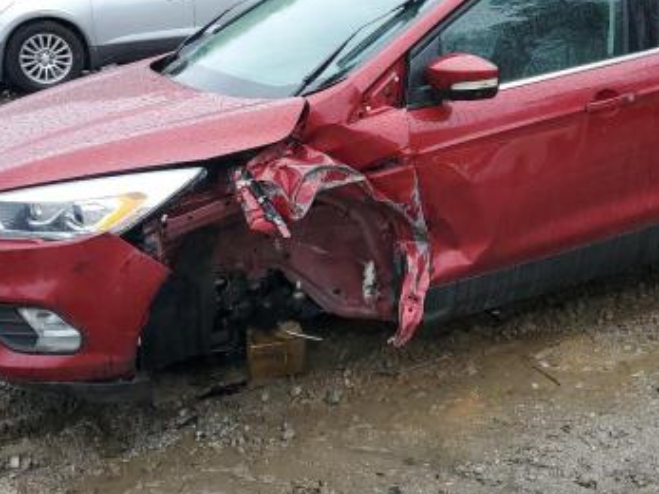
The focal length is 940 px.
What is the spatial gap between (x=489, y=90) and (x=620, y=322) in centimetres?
151

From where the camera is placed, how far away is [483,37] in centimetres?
342

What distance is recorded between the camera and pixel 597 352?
3.89 meters

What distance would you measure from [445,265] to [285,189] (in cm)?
69

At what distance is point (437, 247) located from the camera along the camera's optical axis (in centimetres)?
336

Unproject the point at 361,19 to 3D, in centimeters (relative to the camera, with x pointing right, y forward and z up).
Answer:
(12, 360, 88)

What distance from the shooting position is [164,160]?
9.92 feet

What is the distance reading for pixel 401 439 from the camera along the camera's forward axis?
3.36 metres

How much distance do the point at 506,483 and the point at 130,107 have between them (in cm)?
185

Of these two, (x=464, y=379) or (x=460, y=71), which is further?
(x=464, y=379)

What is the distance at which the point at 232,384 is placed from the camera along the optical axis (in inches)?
147

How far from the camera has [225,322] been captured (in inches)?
138

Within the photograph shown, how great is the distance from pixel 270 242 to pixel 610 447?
1378 millimetres

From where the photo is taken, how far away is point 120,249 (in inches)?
118

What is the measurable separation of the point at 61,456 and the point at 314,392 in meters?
0.92

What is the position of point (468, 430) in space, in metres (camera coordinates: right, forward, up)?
(0.50, 3.39, -0.65)

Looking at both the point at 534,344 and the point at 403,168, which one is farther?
the point at 534,344

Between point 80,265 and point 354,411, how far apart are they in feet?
3.85

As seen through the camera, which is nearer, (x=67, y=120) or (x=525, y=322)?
(x=67, y=120)

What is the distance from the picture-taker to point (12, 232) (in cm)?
299

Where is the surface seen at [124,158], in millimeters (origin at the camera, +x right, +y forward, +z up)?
(-642, 3018, 280)
